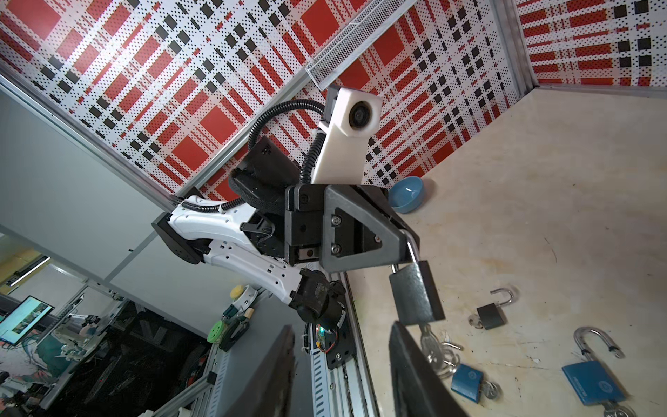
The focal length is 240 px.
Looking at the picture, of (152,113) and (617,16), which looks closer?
(617,16)

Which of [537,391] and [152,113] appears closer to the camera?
[537,391]

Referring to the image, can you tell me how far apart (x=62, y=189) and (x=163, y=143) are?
0.31m

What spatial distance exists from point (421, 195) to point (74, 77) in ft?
2.88

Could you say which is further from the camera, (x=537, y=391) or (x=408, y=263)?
(x=537, y=391)

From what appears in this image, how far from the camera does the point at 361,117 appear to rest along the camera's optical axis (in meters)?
0.19

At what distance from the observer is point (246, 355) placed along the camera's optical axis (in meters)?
0.71

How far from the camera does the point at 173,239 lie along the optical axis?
0.43m

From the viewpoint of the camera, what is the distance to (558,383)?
0.29 meters

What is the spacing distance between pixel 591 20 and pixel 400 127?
437 millimetres

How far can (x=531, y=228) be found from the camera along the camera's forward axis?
418 millimetres

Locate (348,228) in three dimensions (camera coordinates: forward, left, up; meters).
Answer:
(0.187, -0.012, -0.015)

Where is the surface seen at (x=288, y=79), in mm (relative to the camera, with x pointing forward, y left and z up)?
(616, 117, 319)

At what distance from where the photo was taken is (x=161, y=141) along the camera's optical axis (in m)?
0.65

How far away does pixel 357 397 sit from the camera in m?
0.43

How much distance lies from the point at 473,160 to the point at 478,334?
16.63 inches

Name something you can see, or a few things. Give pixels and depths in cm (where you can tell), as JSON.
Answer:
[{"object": "dark padlock", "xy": [417, 293], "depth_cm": 12.3}, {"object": "key", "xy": [429, 339]}]

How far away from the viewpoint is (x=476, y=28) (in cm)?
62.3
